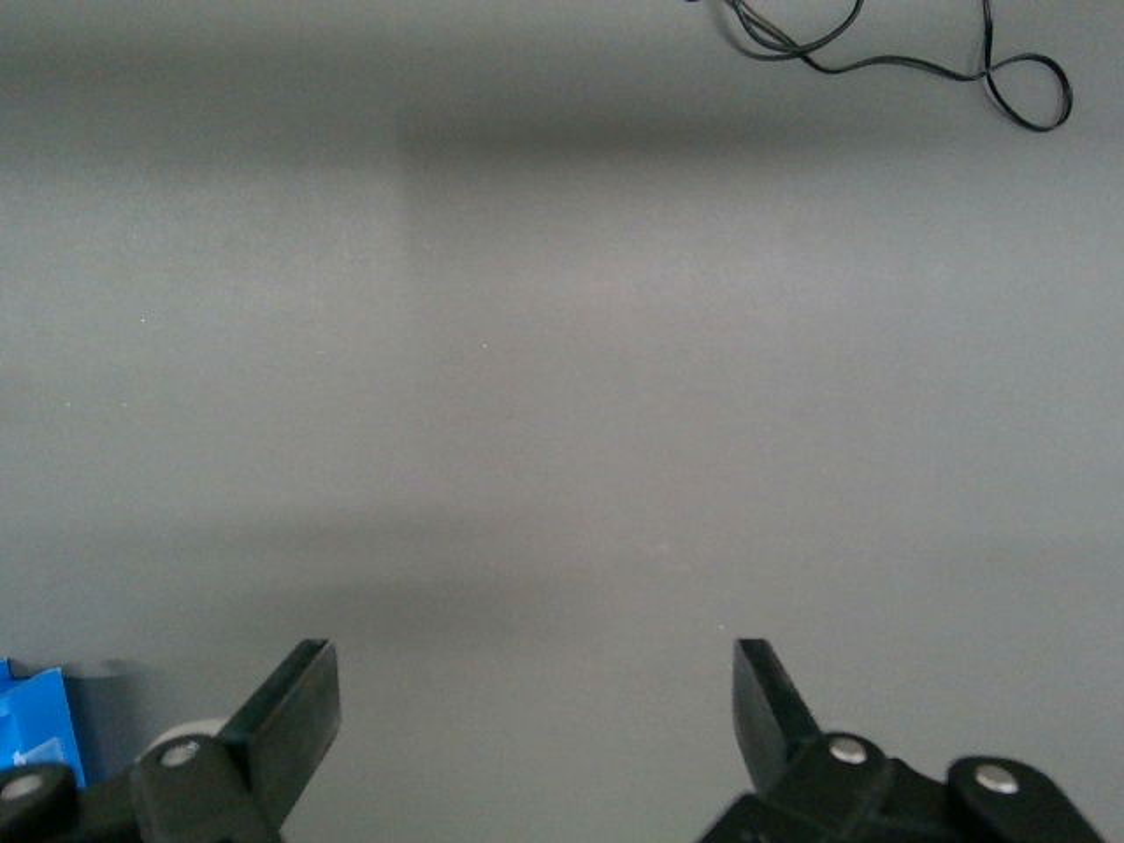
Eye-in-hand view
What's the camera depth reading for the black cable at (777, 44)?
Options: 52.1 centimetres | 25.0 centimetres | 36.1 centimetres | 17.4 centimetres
52.1 centimetres
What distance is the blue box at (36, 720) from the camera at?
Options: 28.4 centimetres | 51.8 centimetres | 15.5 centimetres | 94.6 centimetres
51.8 centimetres
